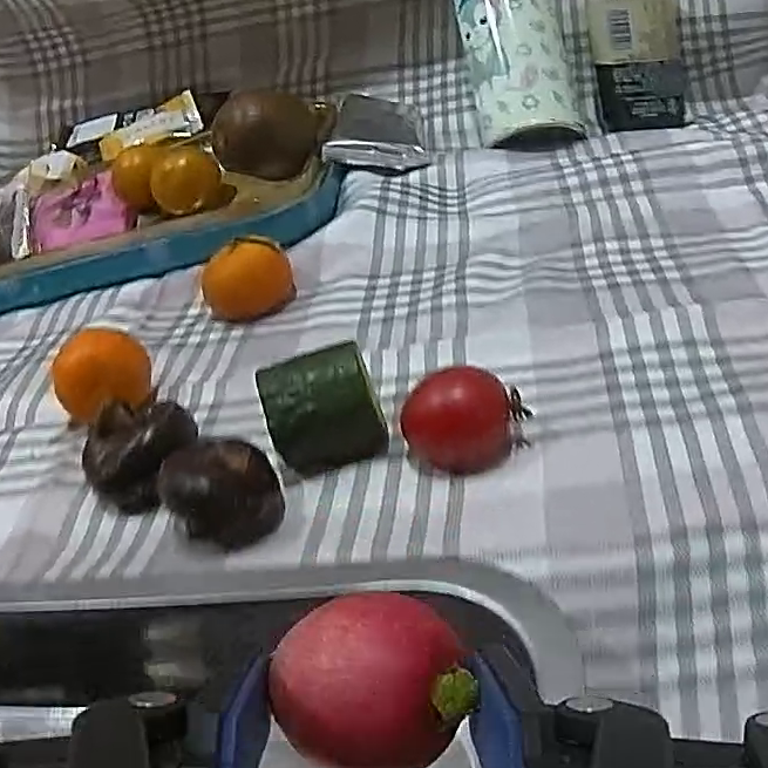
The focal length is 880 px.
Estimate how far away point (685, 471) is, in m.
0.265
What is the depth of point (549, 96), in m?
0.494
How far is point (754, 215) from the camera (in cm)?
39.4
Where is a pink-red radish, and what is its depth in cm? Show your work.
Location: (365, 701)
Endpoints: (270, 667), (433, 698)
Size in pixels = √((433 − 270)² + (698 − 667)²) = 166 px
Actual size ≈ 2.7 cm
Depth = focal length × actual size ÷ size in pixels = 880 × 2.7 ÷ 166 = 14.3 cm
